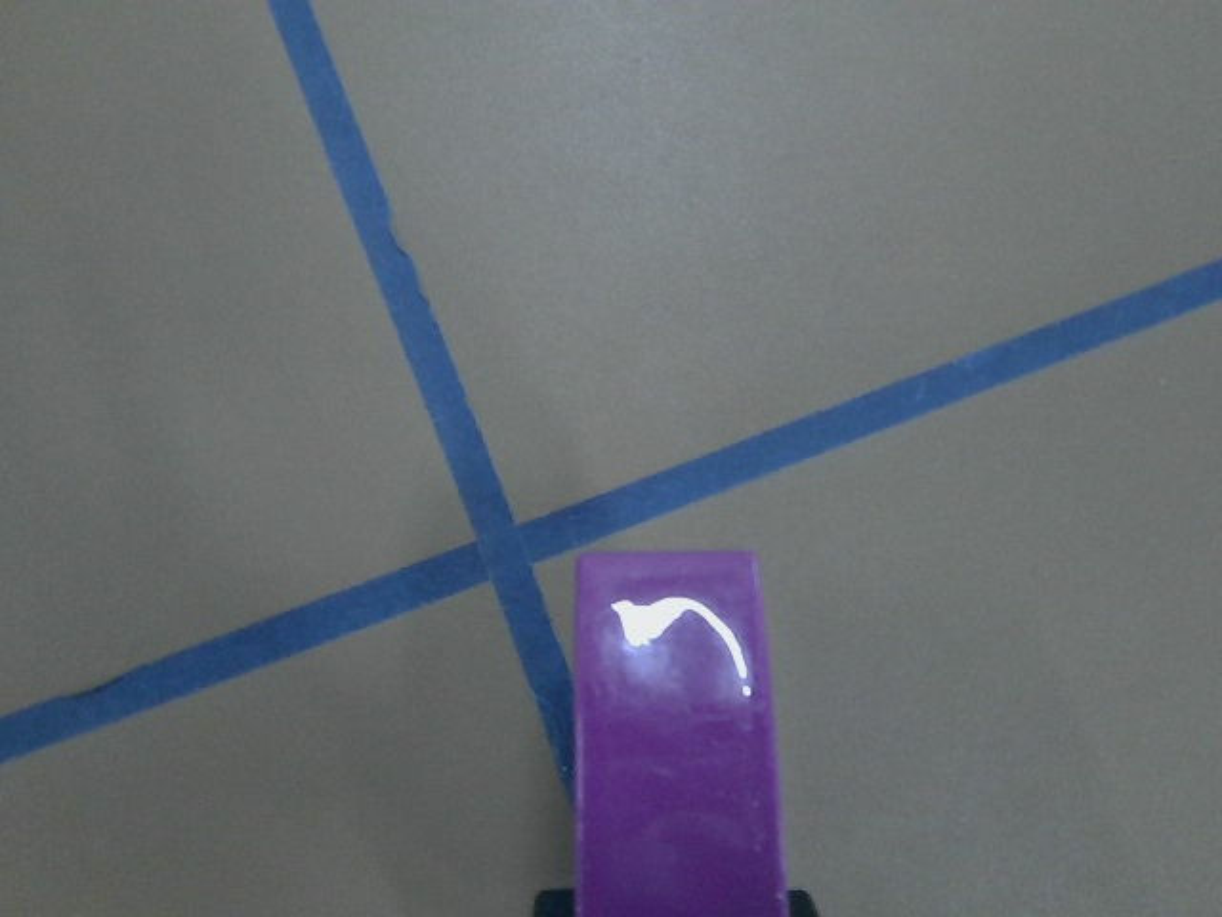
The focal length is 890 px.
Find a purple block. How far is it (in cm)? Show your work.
Pixel: (676, 734)
Edge pixels: (577, 734), (774, 734)
Size in pixels = 774 − 577 = 197 px
Physical size ≈ 3.2 cm
Depth = focal length × physical size / size in pixels = 890 × 3.2 / 197 = 14.5 cm
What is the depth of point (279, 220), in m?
0.220
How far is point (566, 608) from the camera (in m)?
0.208
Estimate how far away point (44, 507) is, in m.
0.205
